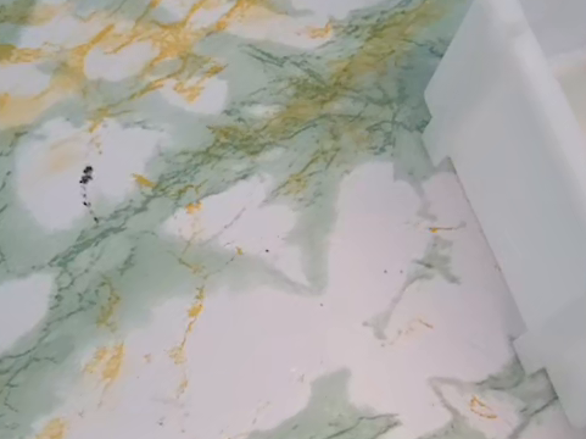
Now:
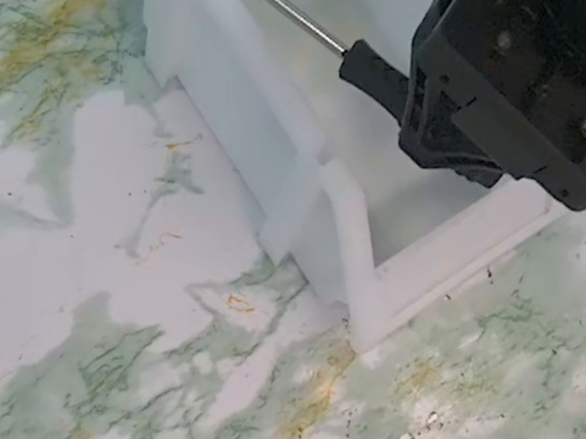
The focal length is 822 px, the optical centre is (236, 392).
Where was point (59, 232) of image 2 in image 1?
[309, 298]
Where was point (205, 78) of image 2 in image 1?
[494, 170]
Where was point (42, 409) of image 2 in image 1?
out of view
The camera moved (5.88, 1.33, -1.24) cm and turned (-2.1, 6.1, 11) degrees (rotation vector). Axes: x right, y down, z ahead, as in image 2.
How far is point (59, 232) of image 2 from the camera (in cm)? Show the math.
Same point in image 1: (309, 298)
Lens distortion: small, but non-square pixels can throw off triangulation
Estimated depth ≈ 33.2 cm
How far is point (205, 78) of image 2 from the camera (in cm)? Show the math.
Same point in image 1: (494, 170)
Lens distortion: small, but non-square pixels can throw off triangulation
Estimated depth ≈ 32.8 cm
